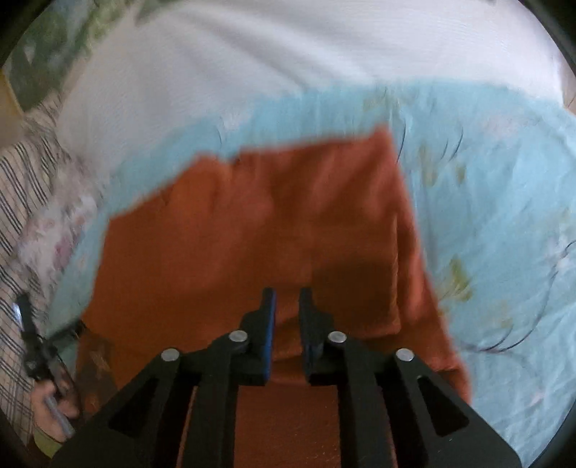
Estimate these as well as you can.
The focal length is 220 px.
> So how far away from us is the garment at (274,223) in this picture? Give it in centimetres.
~18 cm
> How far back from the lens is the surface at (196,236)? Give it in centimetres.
~21 cm
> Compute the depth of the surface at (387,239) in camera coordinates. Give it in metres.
~0.12 m
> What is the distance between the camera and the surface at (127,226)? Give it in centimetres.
~27 cm
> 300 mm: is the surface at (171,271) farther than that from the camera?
no
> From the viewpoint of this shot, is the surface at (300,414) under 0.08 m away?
no
